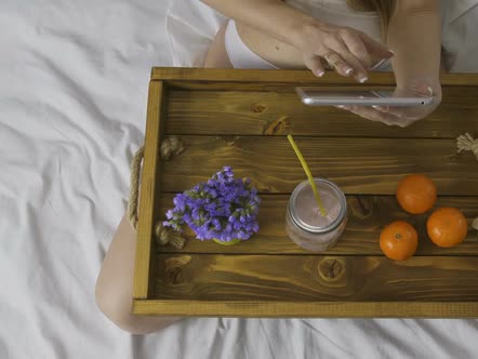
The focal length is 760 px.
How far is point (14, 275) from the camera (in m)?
1.304
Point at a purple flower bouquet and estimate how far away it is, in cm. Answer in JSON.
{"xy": [217, 209], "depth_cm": 102.9}
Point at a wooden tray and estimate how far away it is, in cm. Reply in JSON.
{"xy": [341, 159], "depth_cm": 112.9}
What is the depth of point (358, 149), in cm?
113.6
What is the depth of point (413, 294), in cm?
106.5
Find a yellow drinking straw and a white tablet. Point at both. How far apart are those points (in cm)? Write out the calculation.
Yellow drinking straw: at (307, 174), depth: about 103.3 cm
White tablet: at (356, 96), depth: about 97.6 cm
Difference in the image plane: about 11.8 cm
Depth difference = 103.3 - 97.6 = 5.7 cm
Straight-line distance = sqrt(difference in the image plane^2 + depth difference^2) = sqrt(11.8^2 + 5.7^2) = 13.1 cm
